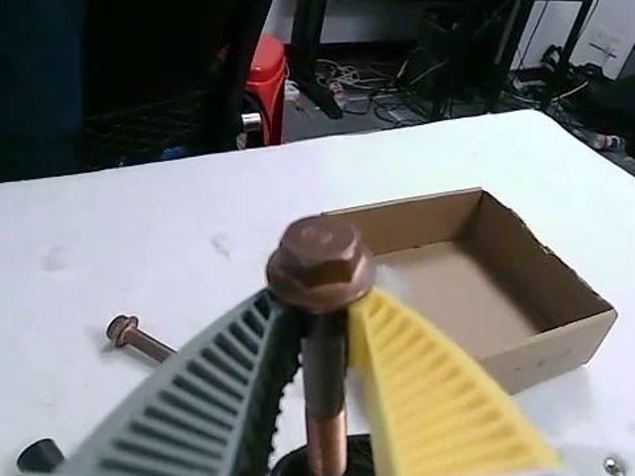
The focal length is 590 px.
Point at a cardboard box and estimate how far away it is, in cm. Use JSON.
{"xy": [477, 273], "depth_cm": 47.0}
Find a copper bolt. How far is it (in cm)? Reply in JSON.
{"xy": [321, 269], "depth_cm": 10.8}
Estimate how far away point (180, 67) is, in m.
0.716
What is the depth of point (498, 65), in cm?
233.1
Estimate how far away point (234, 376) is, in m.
0.096
